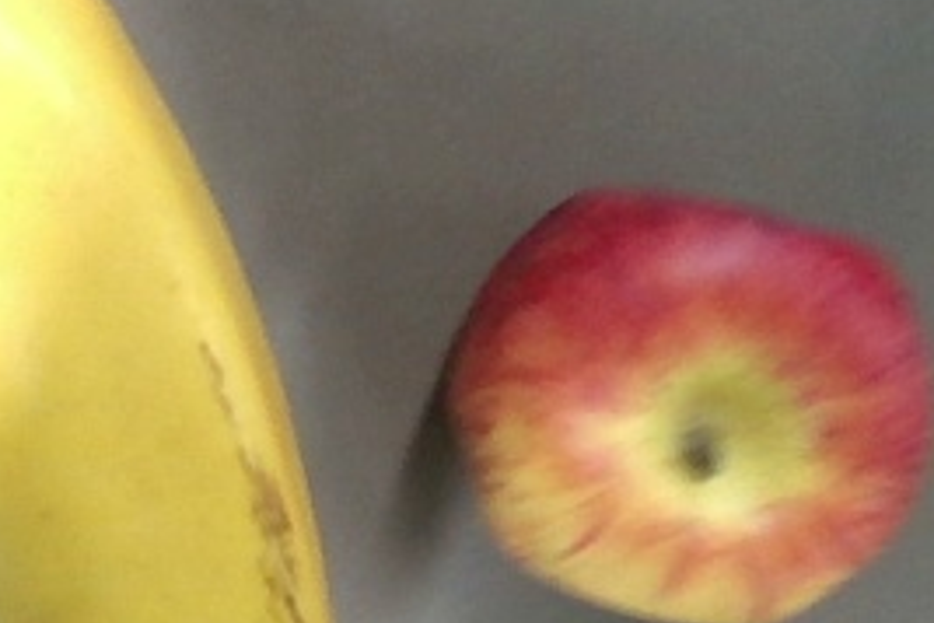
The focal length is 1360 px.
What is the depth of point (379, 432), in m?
0.262
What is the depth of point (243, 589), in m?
0.116
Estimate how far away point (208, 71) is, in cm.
25.5
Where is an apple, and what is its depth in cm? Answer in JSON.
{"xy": [690, 383], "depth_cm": 19.4}
